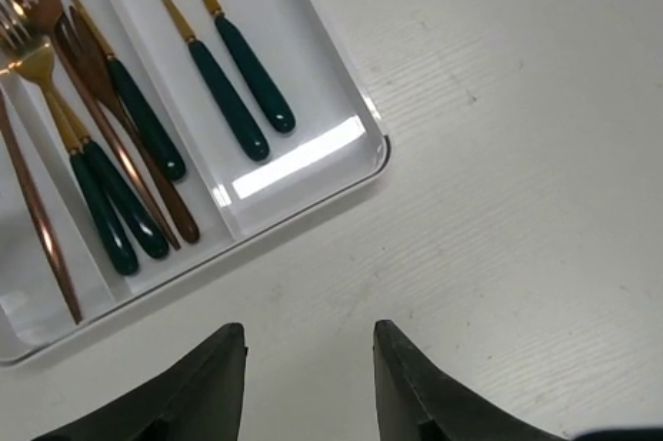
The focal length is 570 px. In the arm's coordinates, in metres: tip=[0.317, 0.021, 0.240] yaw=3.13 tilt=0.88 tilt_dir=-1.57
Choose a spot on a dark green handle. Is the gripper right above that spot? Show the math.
Dark green handle: at (242, 122)
Going straight down, the gripper lands at: (326, 293)
Gap right in the picture ≈ -0.049 m
Gap up in the picture ≈ 0.105 m
Picture right, in the arm's axes = (cos(yaw), sin(yaw)) = (cos(3.13), sin(3.13)) = (-1.000, 0.012)
Picture up, in the arm's axes = (-sin(yaw), cos(yaw)) = (-0.012, -1.000)
Move = gap right * picture right + gap up * picture up = -0.049 * (-1.000, 0.012) + 0.105 * (-0.012, -1.000) = (0.048, -0.106) m
New position = tip + move = (0.317, 0.021) + (0.048, -0.106) = (0.365, -0.085) m
Distance to move = sqrt(0.048^2 + (-0.106)^2) = 0.116 m
Lined up (within 0.02 m)? 0.116 >= 0.02, so no
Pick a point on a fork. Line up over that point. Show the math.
Fork: at (29, 49)
Going straight down, the gripper lands at: (326, 293)
Gap right in the picture ≈ -0.181 m
Gap up in the picture ≈ 0.153 m
Picture right, in the arm's axes = (cos(yaw), sin(yaw)) = (cos(3.13), sin(3.13)) = (-1.000, 0.012)
Picture up, in the arm's axes = (-sin(yaw), cos(yaw)) = (-0.012, -1.000)
Move = gap right * picture right + gap up * picture up = -0.181 * (-1.000, 0.012) + 0.153 * (-0.012, -1.000) = (0.179, -0.155) m
New position = tip + move = (0.317, 0.021) + (0.179, -0.155) = (0.496, -0.134) m
Distance to move = sqrt(0.179^2 + (-0.155)^2) = 0.237 m
Lined up before the move (within 0.02 m)? 0.237 >= 0.02, so no
